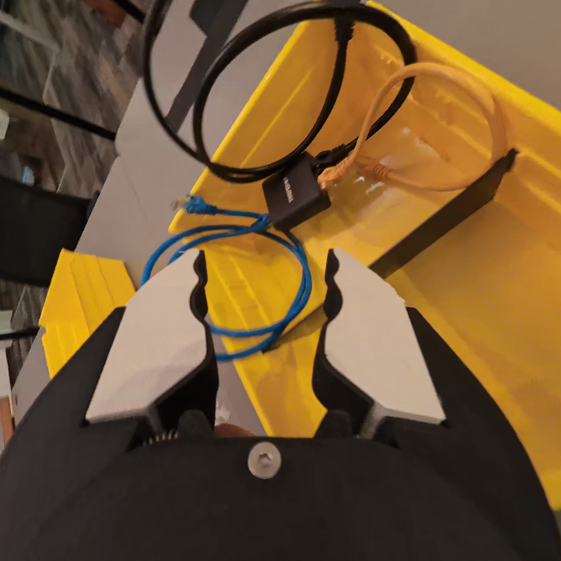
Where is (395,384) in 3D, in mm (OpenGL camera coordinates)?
(28, -25, -68)

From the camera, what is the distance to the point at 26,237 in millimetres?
866

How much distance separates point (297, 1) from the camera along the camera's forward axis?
287 mm

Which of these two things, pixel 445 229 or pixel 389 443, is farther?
pixel 445 229

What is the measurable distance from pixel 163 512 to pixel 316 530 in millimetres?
24

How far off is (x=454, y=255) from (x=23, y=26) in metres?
4.287

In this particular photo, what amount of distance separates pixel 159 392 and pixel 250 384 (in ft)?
0.467

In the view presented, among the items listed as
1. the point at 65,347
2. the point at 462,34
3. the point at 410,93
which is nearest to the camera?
the point at 410,93

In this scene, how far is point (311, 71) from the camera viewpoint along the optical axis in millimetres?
197

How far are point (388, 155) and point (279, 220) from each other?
0.110 m

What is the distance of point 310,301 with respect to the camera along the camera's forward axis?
281 millimetres

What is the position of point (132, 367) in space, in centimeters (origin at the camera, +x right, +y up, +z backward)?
(-3.8, -2.2, -6.9)

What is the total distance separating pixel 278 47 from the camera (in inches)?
11.88

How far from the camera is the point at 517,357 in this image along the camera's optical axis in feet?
0.633

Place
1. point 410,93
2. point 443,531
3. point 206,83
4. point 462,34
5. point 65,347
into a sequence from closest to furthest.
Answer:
point 443,531, point 206,83, point 410,93, point 462,34, point 65,347

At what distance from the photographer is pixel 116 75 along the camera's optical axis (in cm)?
196.3

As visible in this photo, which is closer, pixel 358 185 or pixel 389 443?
pixel 389 443

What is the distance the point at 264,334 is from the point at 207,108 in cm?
33.5

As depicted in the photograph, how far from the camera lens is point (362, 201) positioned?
248 mm

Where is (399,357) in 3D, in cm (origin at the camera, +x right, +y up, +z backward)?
(3.2, -2.0, -7.5)

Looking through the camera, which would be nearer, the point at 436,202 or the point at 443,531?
the point at 443,531

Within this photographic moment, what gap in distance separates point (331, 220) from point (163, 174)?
0.323 metres

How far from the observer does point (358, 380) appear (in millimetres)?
68
